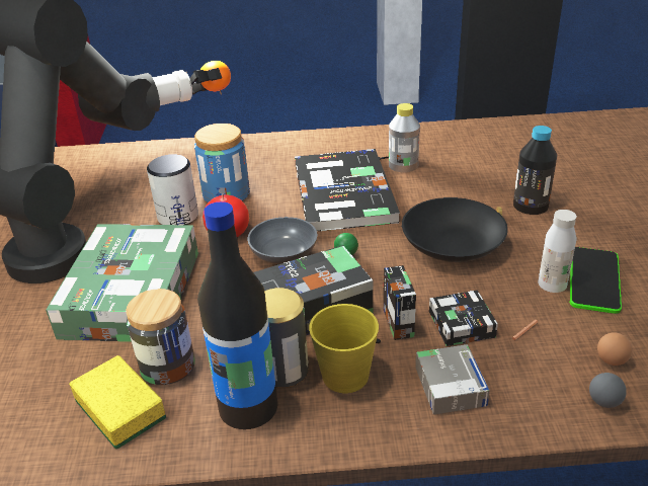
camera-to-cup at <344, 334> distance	95 centimeters.
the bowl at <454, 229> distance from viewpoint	121 centimeters.
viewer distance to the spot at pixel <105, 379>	91 centimeters.
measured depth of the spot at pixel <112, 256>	109 centimeters.
